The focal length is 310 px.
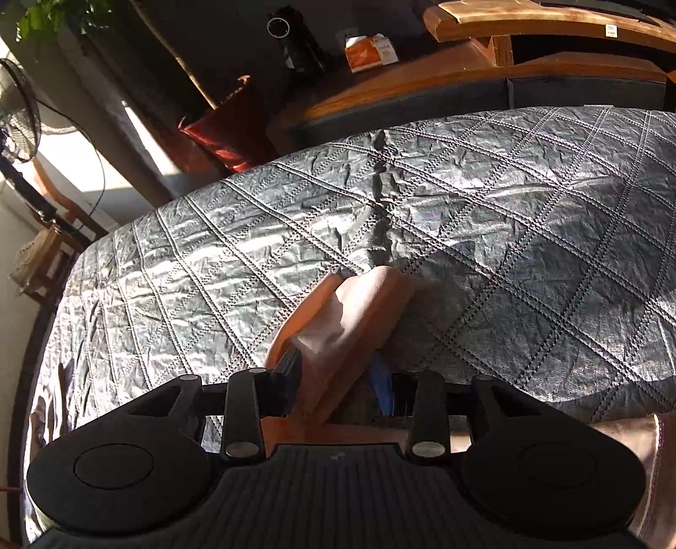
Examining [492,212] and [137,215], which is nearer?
[492,212]

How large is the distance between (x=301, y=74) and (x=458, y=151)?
74.6 centimetres

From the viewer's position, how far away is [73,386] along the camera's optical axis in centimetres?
30.1

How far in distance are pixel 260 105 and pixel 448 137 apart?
0.688 metres

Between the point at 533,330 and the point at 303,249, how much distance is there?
17.5 cm

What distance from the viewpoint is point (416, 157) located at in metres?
0.250

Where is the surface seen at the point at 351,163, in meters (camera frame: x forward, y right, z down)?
(0.277, 0.014, -0.111)

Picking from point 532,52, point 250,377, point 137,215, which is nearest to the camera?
point 250,377

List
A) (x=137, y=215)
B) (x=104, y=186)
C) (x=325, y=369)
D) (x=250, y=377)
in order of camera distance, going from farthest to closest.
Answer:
(x=137, y=215) → (x=104, y=186) → (x=325, y=369) → (x=250, y=377)

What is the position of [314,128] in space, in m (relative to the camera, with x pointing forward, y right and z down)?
(0.686, -0.054, -0.370)

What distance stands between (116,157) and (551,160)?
1.116 meters

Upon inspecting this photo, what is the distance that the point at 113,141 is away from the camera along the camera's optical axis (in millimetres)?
757

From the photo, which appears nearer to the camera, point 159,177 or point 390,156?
point 390,156

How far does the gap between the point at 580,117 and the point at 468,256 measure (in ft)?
0.685

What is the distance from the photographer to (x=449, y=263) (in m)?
0.193

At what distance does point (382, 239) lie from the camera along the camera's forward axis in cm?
22.1

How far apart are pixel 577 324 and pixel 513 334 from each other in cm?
4.2

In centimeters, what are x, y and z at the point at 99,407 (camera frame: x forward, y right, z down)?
(26.1, -26.8, 13.9)

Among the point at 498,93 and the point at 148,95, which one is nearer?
the point at 498,93

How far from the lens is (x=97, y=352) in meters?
0.307

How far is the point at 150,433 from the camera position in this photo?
0.056 m

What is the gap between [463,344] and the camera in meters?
0.165

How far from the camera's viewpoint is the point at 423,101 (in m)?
0.595
